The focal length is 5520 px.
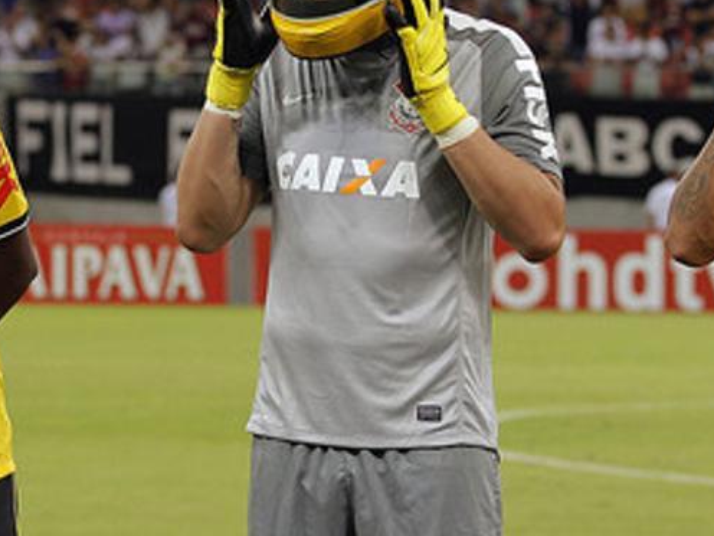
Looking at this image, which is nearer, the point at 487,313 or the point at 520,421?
the point at 487,313

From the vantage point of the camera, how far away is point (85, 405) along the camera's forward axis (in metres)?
33.8

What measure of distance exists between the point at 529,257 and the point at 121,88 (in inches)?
1625

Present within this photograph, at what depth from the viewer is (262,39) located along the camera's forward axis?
445 inches

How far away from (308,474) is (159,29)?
48.1 meters

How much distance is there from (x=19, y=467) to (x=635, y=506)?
369 cm

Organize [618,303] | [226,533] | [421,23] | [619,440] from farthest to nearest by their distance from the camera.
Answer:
1. [618,303]
2. [619,440]
3. [226,533]
4. [421,23]

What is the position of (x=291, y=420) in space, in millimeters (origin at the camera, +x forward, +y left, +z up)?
(11364, 135, -313)

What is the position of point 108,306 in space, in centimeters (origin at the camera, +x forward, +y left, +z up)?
(5009, 225, -35)

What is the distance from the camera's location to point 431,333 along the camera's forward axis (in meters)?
11.2

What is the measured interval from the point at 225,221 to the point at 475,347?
64 cm

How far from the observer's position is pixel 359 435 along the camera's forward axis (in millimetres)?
11221

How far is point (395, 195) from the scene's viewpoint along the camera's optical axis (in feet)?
36.9

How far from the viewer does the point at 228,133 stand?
451 inches

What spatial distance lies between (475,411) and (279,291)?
1.68 ft

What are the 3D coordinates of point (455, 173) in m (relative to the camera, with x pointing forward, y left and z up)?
(11.12, -0.20, 0.19)

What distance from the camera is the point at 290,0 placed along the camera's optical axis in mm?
11200

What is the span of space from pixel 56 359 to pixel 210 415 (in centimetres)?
673

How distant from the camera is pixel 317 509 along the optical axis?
11.3m

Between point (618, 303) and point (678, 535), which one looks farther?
point (618, 303)

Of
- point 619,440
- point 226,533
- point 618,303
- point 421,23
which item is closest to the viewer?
point 421,23

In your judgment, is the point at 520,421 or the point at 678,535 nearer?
the point at 678,535

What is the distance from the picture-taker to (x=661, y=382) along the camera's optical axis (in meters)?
36.8
